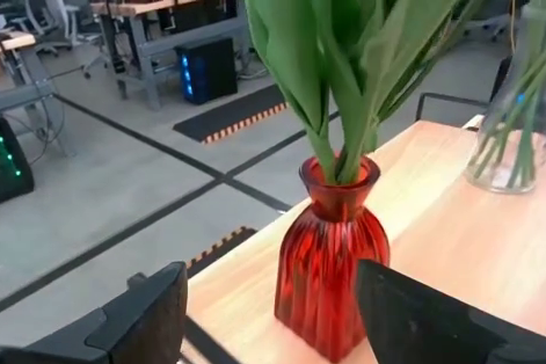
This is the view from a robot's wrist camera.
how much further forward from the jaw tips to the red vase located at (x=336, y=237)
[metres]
0.080 m.
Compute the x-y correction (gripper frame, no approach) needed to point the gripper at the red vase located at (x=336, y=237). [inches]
1.5 in right / 0.9 in down.
